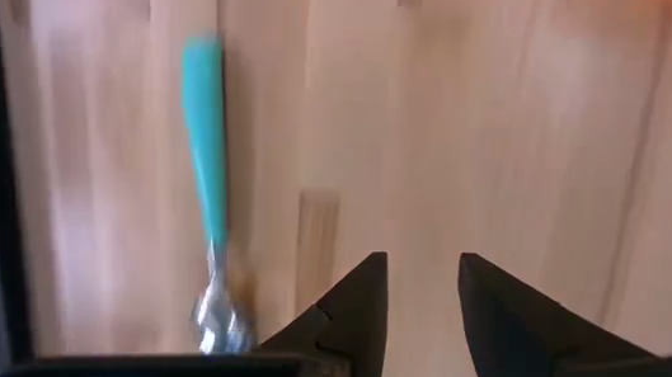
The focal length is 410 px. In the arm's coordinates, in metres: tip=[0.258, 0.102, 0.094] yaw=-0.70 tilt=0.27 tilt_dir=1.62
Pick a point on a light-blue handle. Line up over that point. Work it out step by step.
Light-blue handle: pixel (203, 48)
Going straight down, the gripper lands at: (446, 203)
Gap right in the picture ≈ -0.128 m
Gap up in the picture ≈ 0.083 m
Picture right, in the arm's axes = (cos(yaw), sin(yaw)) = (cos(-0.70), sin(-0.70)) = (0.765, -0.644)
Picture up, in the arm's axes = (-sin(yaw), cos(yaw)) = (0.644, 0.765)
Move = gap right · picture right + gap up · picture up = -0.128 · (0.765, -0.644) + 0.083 · (0.644, 0.765) = (-0.044, 0.146) m
Goal = tip + move = (0.258, 0.102) + (-0.044, 0.146) = (0.214, 0.248) m
Length of the move = √((-0.044)² + 0.146²) = 0.152 m
Lined up to begin with (within 0.02 m)? 0.152 ≥ 0.02, so no
